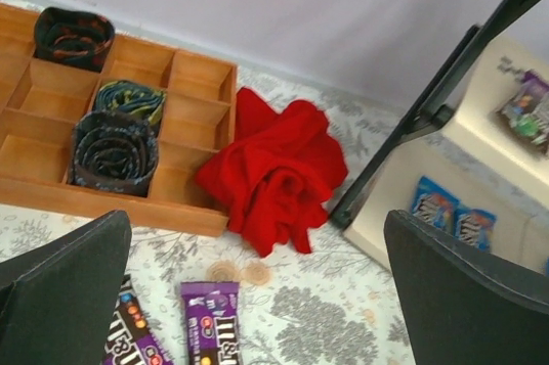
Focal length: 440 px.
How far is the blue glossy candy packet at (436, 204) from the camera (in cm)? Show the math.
Real span ≈ 5.9 cm
Endpoints: (415, 194), (454, 213)
Apparent span = √((454 − 415)² + (213 − 194)²) = 43 px
Distance = focal length × real span ÷ apparent span = 440 × 5.9 ÷ 43 = 60.4 cm
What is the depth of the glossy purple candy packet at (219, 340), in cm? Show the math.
Real span ≈ 4.9 cm
Endpoints: (188, 343), (239, 339)
Apparent span = √((239 − 188)² + (343 − 339)²) = 51 px
Distance = focal length × real span ÷ apparent span = 440 × 4.9 ÷ 51 = 42.3 cm
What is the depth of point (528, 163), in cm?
39.8
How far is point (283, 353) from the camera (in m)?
0.456
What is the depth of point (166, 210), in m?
0.465
